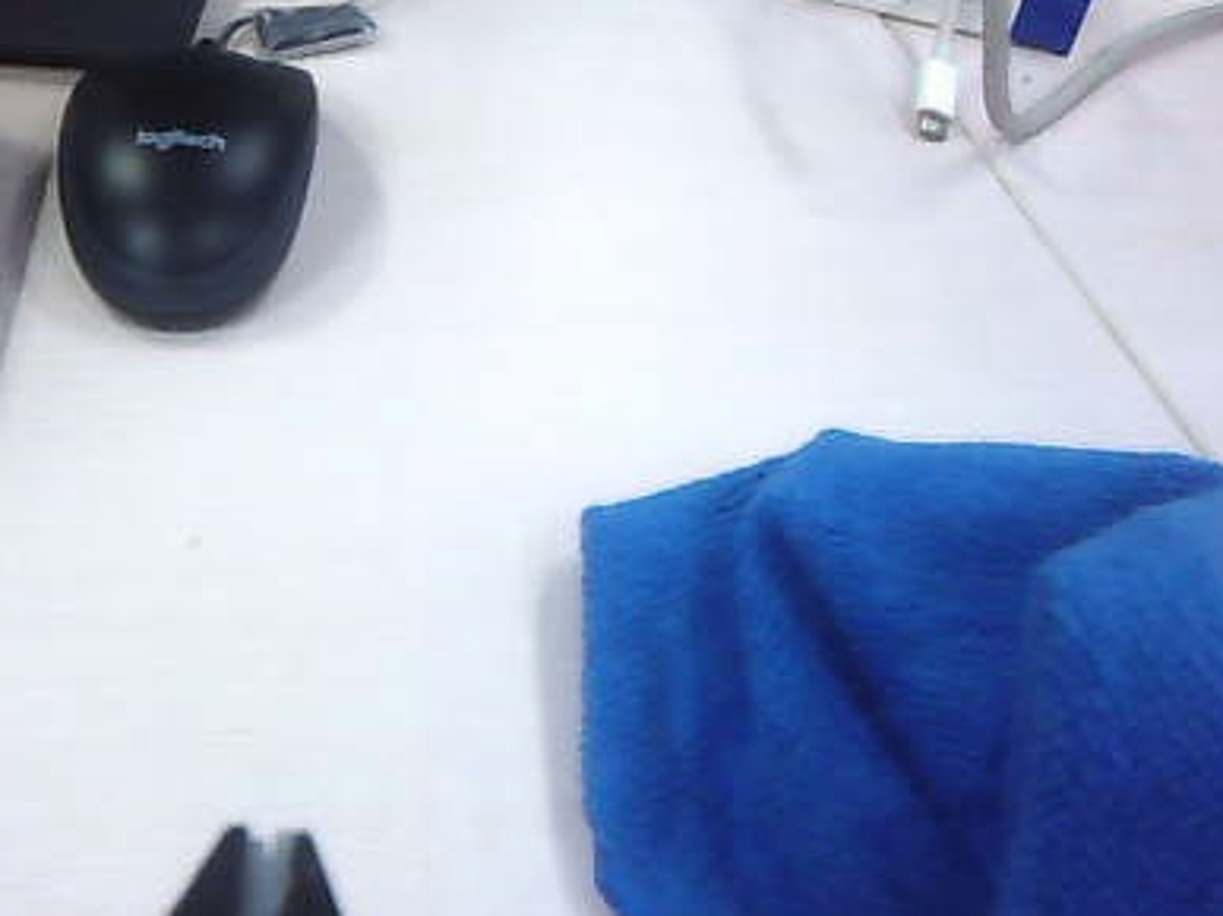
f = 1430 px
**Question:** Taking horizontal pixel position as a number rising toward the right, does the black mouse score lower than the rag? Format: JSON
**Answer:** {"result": "yes"}

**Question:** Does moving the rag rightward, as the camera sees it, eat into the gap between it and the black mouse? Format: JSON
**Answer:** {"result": "no"}

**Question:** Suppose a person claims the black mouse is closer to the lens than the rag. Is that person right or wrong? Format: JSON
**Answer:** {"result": "wrong"}

